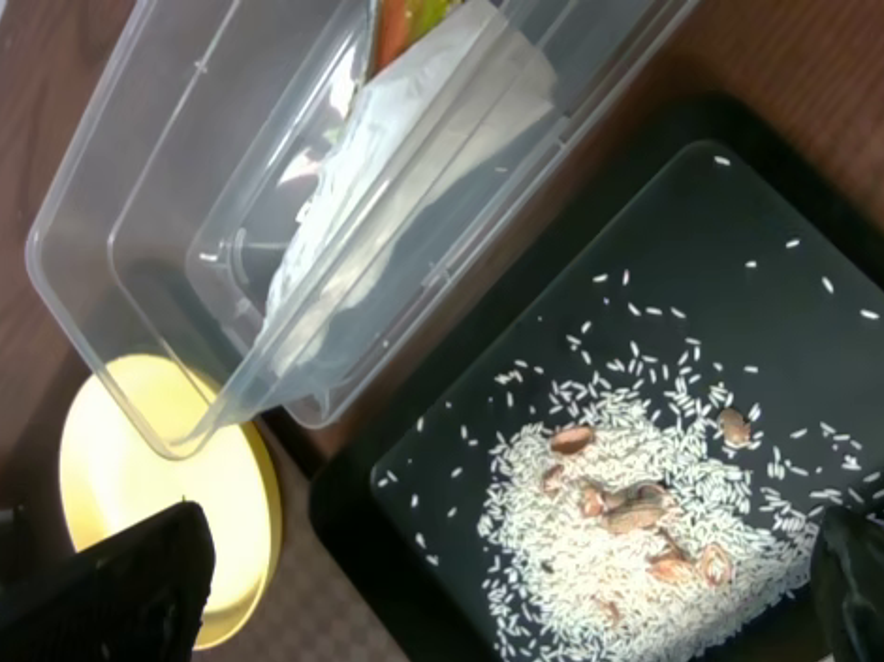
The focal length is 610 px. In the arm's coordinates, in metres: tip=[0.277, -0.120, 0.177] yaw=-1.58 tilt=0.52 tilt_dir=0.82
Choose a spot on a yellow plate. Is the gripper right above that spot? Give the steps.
Yellow plate: at (123, 482)
Where the gripper would land: (670, 382)
Error right in the picture ≈ -0.357 m
Error up in the picture ≈ -0.093 m
Picture right, in the arm's axes = (cos(yaw), sin(yaw)) = (cos(-1.58), sin(-1.58)) = (-0.009, -1.000)
Picture up, in the arm's axes = (-sin(yaw), cos(yaw)) = (1.000, -0.009)
Move = error right · picture right + error up · picture up = -0.357 · (-0.009, -1.000) + (-0.093) · (1.000, -0.009) = (-0.090, 0.358) m
Target = tip + move = (0.277, -0.120) + (-0.090, 0.358) = (0.187, 0.238) m
Distance to move = √((-0.090)² + 0.358²) = 0.369 m
Lined up (within 0.02 m)? 0.369 ≥ 0.02, so no
